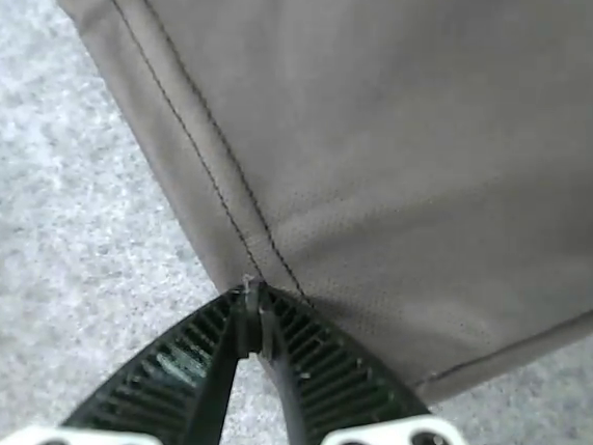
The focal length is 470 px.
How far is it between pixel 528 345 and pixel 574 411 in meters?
0.03

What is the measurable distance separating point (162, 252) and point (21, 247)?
0.04 metres

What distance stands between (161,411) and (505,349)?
0.284 ft

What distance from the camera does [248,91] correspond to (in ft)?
0.37

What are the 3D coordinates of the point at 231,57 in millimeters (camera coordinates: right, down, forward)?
(-16, -39, 112)

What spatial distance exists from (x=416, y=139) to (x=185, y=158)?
56 millimetres

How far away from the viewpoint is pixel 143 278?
0.12 metres

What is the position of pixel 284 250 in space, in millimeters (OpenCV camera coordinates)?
(-3, 7, 118)

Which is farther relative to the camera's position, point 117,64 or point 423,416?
point 117,64

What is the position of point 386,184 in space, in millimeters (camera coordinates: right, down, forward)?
(22, -9, 116)

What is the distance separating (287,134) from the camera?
115 mm

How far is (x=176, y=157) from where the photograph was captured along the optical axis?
0.12 metres

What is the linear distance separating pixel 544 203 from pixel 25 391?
0.477 feet

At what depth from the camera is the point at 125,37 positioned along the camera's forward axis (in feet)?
0.36

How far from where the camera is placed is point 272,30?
110mm

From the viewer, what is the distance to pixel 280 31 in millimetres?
110

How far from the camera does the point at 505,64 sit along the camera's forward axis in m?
0.11

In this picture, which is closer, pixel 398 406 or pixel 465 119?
pixel 398 406

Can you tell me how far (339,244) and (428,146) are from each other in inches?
1.25

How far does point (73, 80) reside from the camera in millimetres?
115

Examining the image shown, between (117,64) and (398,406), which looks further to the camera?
(117,64)
